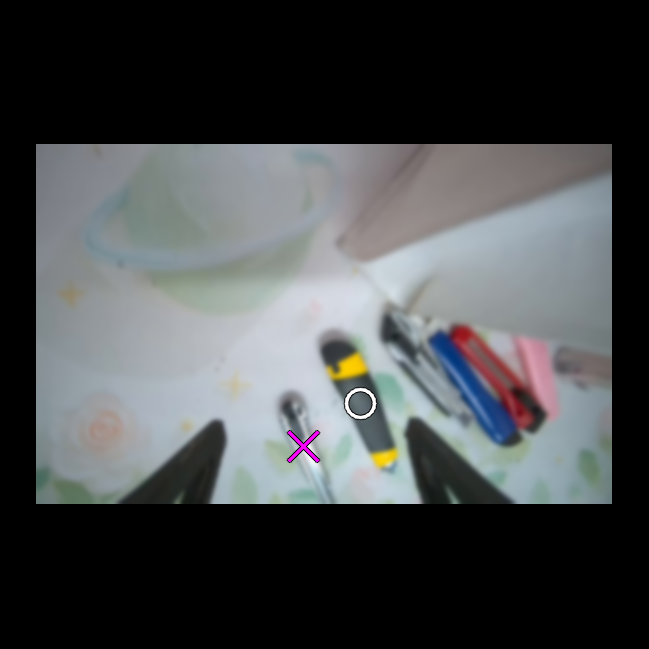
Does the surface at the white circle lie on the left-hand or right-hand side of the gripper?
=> right
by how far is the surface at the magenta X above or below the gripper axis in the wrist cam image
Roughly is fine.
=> down: 0.13 metres
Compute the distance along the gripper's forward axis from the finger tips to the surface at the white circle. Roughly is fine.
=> 0.09 metres
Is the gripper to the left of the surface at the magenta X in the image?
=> no
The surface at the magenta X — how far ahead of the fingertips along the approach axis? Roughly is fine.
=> 0.07 metres
